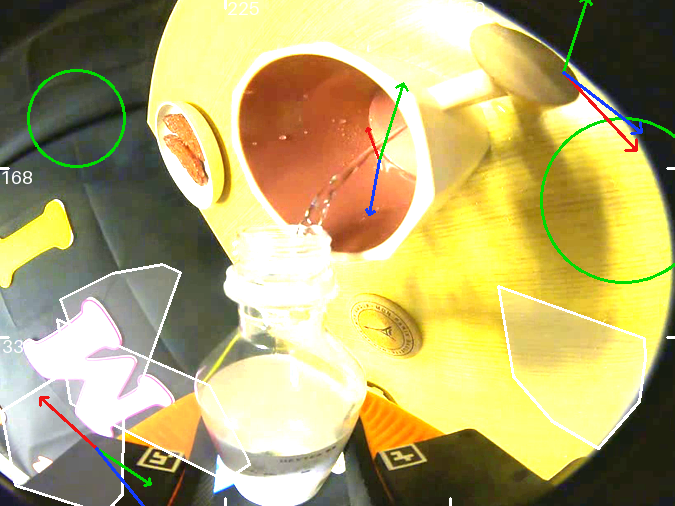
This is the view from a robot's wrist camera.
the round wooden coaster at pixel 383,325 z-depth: 31.1 cm.
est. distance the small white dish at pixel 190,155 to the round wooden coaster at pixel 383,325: 39.5 cm.
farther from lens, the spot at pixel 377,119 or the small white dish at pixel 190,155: The small white dish at pixel 190,155.
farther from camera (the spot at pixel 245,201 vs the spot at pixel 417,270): The spot at pixel 245,201.
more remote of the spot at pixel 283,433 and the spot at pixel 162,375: The spot at pixel 162,375.
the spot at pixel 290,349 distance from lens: 8.1 cm.
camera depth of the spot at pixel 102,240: 47.4 cm.
